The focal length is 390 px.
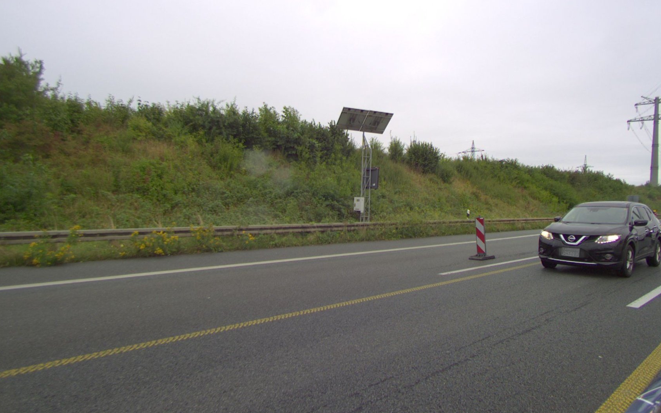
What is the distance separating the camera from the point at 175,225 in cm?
1383

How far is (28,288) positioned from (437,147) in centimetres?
3505

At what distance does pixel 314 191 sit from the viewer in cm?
2168

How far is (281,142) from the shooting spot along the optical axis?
996 inches

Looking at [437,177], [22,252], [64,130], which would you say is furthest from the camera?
[437,177]

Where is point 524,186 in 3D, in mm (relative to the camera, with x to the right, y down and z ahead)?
(22404, -2216, 44414)

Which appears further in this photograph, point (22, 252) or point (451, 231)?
point (451, 231)

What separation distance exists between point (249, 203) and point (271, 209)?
1059 mm

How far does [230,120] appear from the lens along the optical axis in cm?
2309

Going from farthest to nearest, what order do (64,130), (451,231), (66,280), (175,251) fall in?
(451,231) → (64,130) → (175,251) → (66,280)

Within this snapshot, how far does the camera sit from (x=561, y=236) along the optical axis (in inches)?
346

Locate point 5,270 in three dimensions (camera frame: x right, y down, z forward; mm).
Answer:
(-7051, 1332, 8558)

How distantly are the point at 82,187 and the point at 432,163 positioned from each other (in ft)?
93.9

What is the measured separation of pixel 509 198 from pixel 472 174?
432cm

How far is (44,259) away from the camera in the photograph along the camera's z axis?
928 centimetres

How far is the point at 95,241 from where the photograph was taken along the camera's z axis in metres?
11.2

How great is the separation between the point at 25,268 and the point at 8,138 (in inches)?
356

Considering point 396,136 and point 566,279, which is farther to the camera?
point 396,136

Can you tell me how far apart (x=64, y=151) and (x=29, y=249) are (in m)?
9.21

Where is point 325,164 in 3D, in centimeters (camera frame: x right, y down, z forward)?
(-32, -276, 2668)

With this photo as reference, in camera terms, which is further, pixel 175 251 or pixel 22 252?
pixel 175 251

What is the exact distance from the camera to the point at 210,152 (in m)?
21.2

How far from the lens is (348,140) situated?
30041 millimetres
